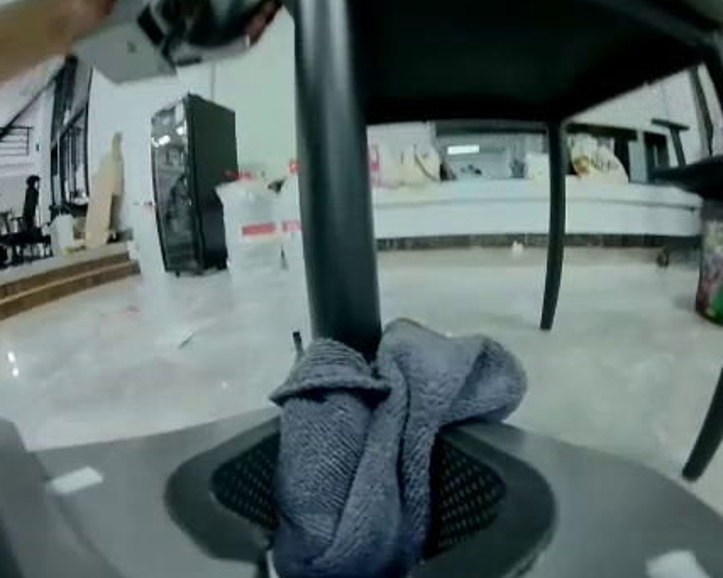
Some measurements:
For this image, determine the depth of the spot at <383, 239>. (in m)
I'd estimate 1.553 meters.
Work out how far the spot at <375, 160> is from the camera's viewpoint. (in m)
The camera is 1.409 meters from the spot at <375, 160>.
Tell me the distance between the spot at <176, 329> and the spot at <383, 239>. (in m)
Straight line: 1.212 meters.
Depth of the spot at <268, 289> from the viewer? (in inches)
I'd say 36.7 inches.
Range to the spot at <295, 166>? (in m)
The camera is 1.082 meters from the spot at <295, 166>.
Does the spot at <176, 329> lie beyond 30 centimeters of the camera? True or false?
true
